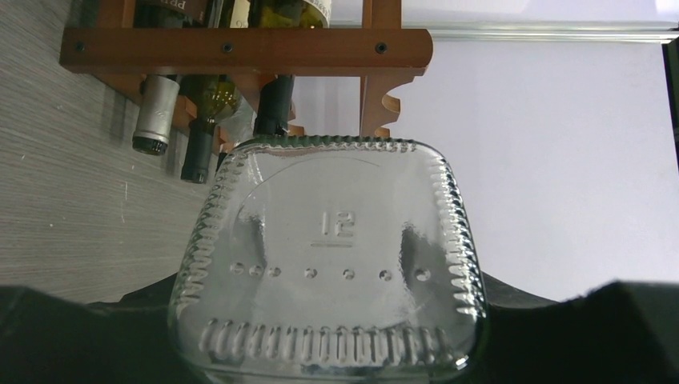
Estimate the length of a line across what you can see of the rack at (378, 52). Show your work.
Physical size: about 26.4 cm
Opposite edges: (64, 68), (426, 68)
Size in the image = 426 - 64 = 362 px
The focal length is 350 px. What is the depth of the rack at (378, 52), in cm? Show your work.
Depth = focal length * physical size / size in the image = 350 * 26.4 / 362 = 25.5 cm
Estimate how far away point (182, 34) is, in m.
0.249
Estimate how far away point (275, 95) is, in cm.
29.9
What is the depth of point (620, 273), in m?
0.700
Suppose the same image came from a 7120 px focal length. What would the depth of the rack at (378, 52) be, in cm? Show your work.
Depth = focal length * physical size / size in the image = 7120 * 26.4 / 362 = 519.2 cm
